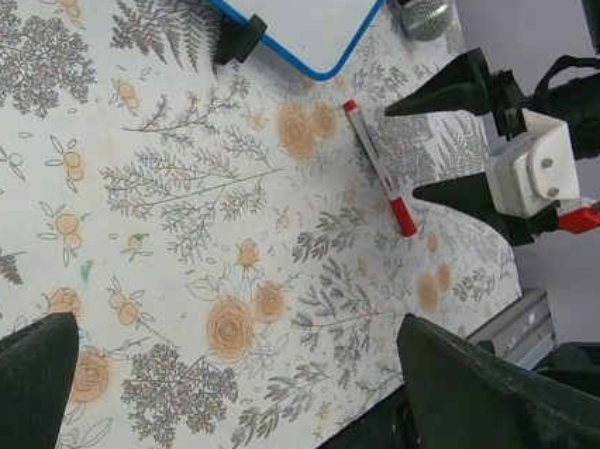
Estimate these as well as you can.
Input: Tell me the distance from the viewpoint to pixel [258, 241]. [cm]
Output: 39.2 cm
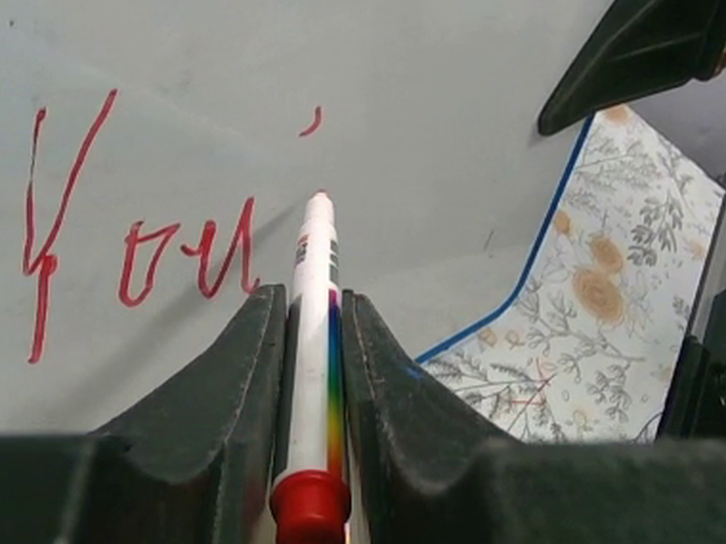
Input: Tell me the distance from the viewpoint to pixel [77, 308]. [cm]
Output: 18.7 cm
